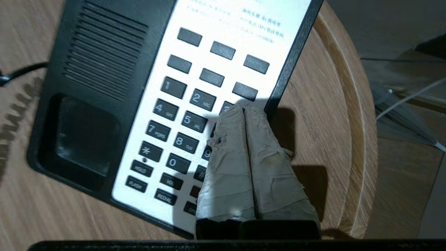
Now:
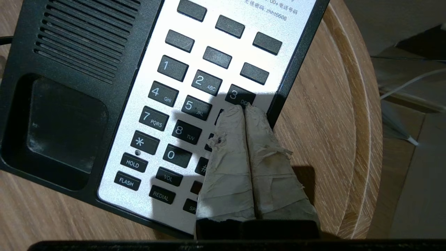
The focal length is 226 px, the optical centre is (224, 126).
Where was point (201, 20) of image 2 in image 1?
[197, 45]
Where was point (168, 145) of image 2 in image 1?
[170, 153]
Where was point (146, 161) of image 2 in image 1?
[152, 168]
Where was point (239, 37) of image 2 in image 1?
[230, 59]
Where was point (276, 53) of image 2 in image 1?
[264, 73]
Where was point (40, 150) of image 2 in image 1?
[66, 156]
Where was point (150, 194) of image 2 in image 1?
[155, 196]
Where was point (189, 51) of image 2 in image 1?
[187, 72]
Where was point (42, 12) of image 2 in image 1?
[68, 43]
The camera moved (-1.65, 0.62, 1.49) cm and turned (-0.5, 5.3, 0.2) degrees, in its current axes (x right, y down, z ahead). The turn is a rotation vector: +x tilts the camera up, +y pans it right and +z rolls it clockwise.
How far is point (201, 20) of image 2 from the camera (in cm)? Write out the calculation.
Same point in image 1: (197, 45)
Lens distortion: small
Without the rotation = (197, 45) rotated by (0.5, -5.3, -0.2) degrees = (175, 42)
Disparity in x = 175 - 201 = -26 px
Pixels from centre = 175 - 224 = -49 px
Depth = (focal length · move right - pixels from centre · move ahead) / disparity = (226 · (-1.65) - (-49) · 1.49) / (-26) = (-372.9 - (-73.01)) / (-26) = -299.89 / (-26) = 11.5 cm
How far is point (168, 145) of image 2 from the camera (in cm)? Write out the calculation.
Same point in image 1: (170, 153)
Lens distortion: small
Without the rotation = (170, 153) rotated by (0.5, -5.3, -0.2) degrees = (147, 152)
Disparity in x = 147 - 168 = -21 px
Pixels from centre = 147 - 224 = -77 px
Depth = (focal length · move right - pixels from centre · move ahead) / disparity = (226 · (-1.65) - (-77) · 1.49) / (-21) = (-372.9 - (-114.73)) / (-21) = -258.17 / (-21) = 12.3 cm
